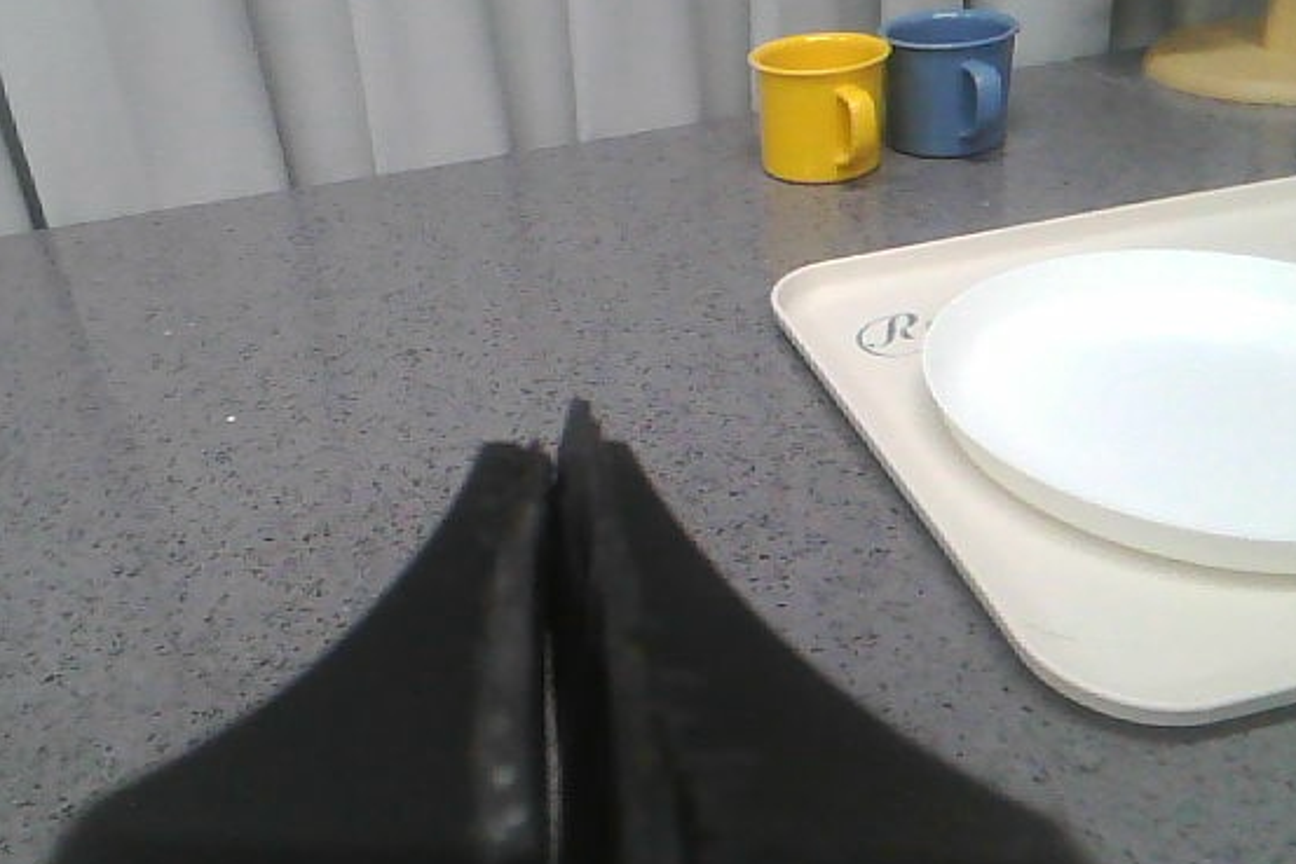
Operator: If x were measured leftward from the right edge, which of the tray @ 1154,642 and the image centre would have the higher x, the object or the centre?
Robot: the centre
Operator: When the blue mug is dragged toward the photo's centre, which side of it trails, right or left?
Robot: right
